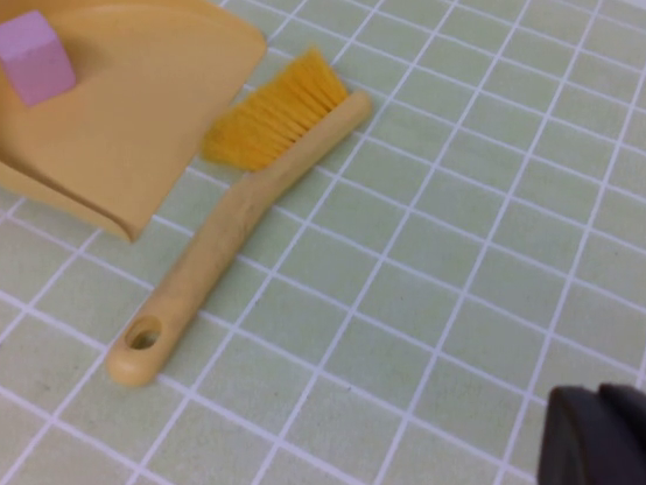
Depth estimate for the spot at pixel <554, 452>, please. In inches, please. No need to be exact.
about 4 in
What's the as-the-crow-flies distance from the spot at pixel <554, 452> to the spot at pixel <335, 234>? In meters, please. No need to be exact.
about 0.29 m
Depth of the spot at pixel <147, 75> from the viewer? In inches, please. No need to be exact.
about 18 in
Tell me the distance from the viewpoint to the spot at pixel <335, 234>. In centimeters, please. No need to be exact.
about 40 cm
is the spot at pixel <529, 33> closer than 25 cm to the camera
no
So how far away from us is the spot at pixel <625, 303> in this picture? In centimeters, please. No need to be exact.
about 39 cm
